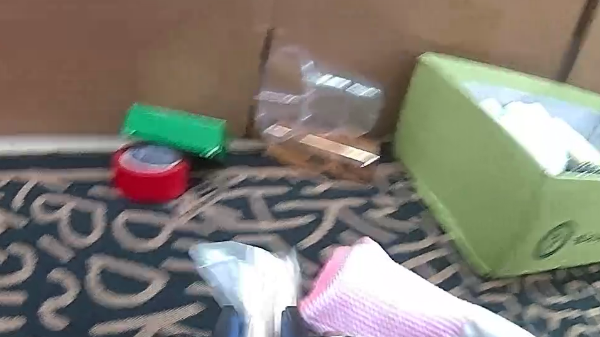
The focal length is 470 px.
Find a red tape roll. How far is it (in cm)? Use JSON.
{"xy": [151, 173], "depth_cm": 26.9}
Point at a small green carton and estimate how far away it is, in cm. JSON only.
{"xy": [174, 130], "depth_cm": 27.9}
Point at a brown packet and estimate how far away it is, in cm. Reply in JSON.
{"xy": [324, 153], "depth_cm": 33.7}
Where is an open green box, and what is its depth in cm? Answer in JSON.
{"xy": [545, 168], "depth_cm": 23.2}
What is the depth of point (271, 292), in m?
0.16
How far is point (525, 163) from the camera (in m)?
0.25
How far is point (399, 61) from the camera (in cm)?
36.1
